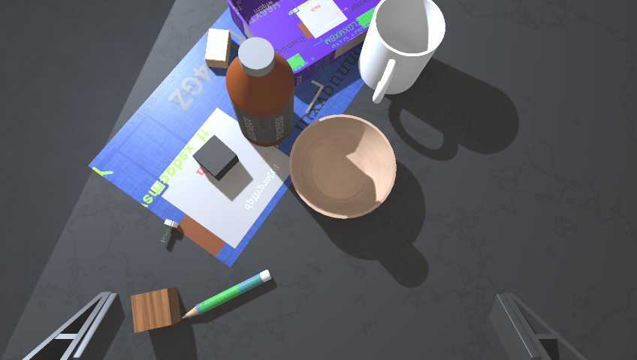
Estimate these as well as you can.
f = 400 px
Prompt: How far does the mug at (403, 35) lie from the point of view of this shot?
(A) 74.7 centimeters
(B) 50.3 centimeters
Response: (B)

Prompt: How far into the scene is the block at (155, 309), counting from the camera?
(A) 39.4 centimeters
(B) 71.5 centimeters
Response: (A)

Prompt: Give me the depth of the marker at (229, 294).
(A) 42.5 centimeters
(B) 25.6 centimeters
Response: (A)

